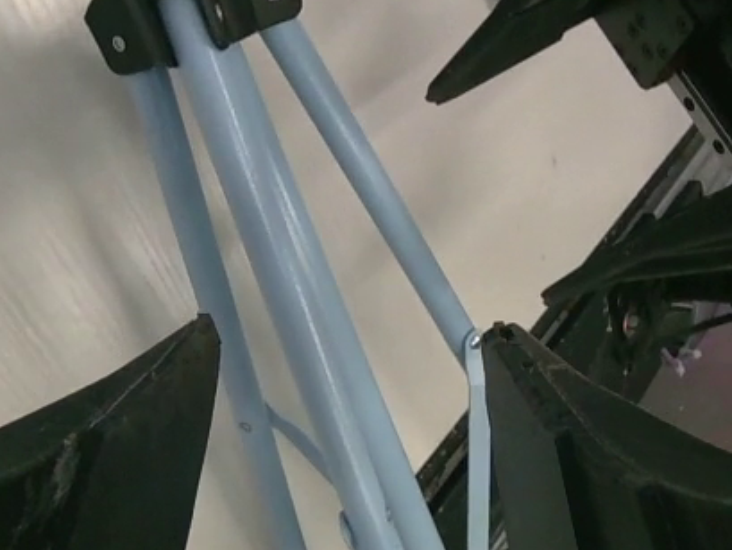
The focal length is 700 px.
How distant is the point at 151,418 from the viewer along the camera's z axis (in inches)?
4.16

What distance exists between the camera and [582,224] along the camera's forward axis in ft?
1.727

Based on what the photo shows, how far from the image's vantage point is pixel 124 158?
0.272m

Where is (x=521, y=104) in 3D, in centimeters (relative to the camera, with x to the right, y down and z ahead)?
(10.4, -11.3, 45.9)

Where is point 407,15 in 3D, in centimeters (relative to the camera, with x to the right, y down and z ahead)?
(2.3, -14.2, 37.7)

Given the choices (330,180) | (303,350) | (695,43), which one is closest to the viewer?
(303,350)

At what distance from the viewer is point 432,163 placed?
401mm

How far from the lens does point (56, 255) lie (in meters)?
0.257

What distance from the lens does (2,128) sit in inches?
9.49

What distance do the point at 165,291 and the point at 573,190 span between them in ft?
1.088

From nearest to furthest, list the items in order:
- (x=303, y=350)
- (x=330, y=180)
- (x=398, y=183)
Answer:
(x=303, y=350), (x=330, y=180), (x=398, y=183)

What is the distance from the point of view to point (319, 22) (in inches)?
13.16

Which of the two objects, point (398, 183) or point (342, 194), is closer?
point (342, 194)

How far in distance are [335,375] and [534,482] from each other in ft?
0.334

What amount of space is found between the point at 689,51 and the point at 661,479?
224mm

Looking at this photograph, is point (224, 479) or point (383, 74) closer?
point (224, 479)

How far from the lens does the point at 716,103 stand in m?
0.253

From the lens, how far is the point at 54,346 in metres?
0.259

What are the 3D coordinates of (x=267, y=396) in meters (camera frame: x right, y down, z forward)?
(-0.046, 0.056, 0.330)

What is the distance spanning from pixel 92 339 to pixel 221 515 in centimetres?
10.2

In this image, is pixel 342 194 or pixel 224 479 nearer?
pixel 224 479

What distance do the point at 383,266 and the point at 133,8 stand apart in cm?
21.9

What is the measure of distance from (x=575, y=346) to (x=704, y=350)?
10.14 inches
